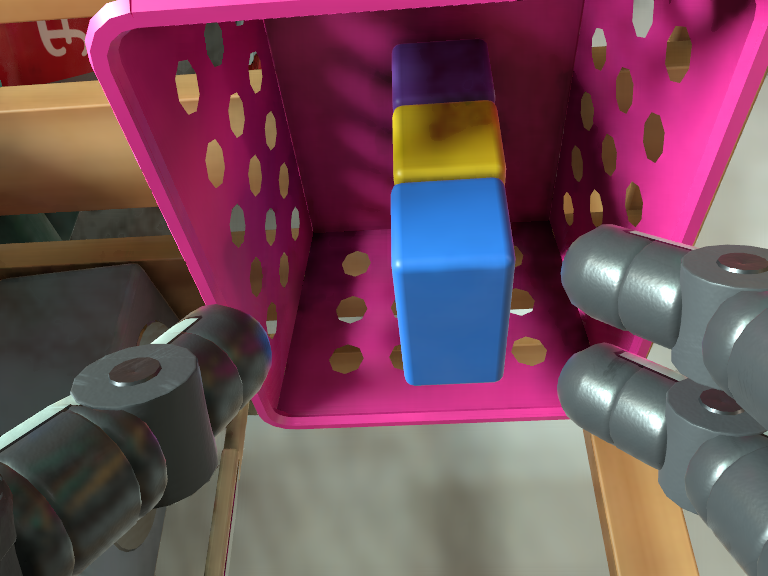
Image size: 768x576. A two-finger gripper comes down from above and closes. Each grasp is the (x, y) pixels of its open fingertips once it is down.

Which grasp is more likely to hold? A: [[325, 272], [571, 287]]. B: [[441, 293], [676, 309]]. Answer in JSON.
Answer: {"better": "A", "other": "finger_hits_object"}

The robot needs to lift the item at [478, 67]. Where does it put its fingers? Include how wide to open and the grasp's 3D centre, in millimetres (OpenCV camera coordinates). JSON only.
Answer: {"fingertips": [[360, 249], [540, 240]], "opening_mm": 53, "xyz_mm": [19, -13, 208]}

